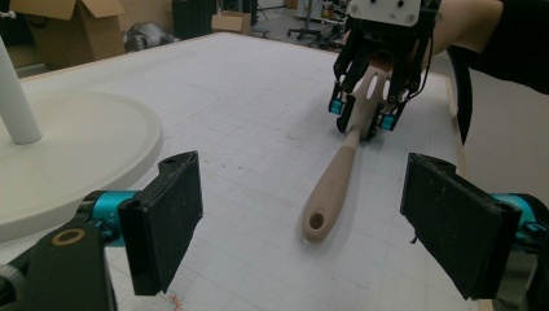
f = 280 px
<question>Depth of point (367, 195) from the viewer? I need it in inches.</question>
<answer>8.8</answer>
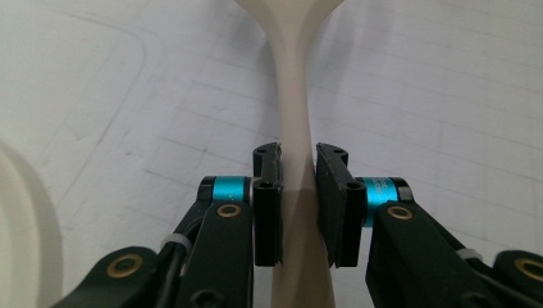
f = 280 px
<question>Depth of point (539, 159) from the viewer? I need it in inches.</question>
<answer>5.7</answer>
